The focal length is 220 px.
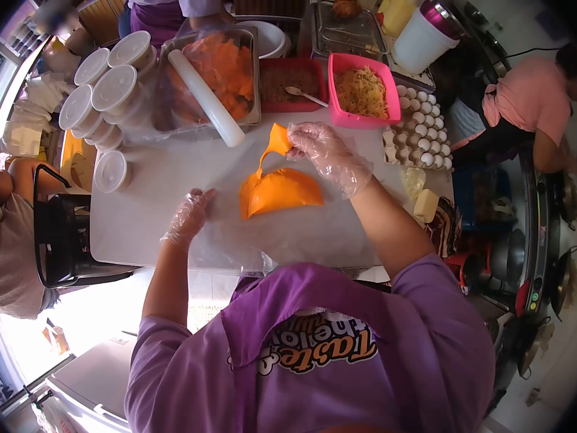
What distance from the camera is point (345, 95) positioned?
0.52m

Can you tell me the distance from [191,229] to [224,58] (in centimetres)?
40.5

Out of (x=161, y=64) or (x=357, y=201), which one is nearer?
(x=357, y=201)

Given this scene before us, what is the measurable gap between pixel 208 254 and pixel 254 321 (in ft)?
1.05

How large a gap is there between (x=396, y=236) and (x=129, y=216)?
649 millimetres

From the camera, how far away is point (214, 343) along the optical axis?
21.9 cm

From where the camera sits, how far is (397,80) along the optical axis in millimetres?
570

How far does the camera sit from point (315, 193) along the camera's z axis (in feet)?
1.78

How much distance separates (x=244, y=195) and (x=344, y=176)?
0.30 metres

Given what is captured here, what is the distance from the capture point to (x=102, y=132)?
36.8 centimetres

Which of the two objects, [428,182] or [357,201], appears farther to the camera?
[428,182]

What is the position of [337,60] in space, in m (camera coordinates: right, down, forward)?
(0.146, -0.459, 0.519)

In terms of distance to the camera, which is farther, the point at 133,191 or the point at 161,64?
the point at 133,191

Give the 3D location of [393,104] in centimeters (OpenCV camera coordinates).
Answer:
(28.7, -30.9, 50.0)

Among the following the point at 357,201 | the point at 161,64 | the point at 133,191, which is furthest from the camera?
the point at 133,191

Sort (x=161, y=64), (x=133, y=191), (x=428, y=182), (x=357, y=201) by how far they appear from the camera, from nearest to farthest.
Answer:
1. (x=357, y=201)
2. (x=161, y=64)
3. (x=133, y=191)
4. (x=428, y=182)

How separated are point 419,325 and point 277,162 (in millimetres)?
484

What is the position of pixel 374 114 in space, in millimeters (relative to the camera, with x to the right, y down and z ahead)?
(237, -278, 527)

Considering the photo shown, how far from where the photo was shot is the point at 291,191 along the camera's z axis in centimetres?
52.4

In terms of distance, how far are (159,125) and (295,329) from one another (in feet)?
1.48

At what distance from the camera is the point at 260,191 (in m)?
0.53

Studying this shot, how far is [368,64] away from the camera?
508 mm

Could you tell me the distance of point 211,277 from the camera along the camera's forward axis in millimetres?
1199
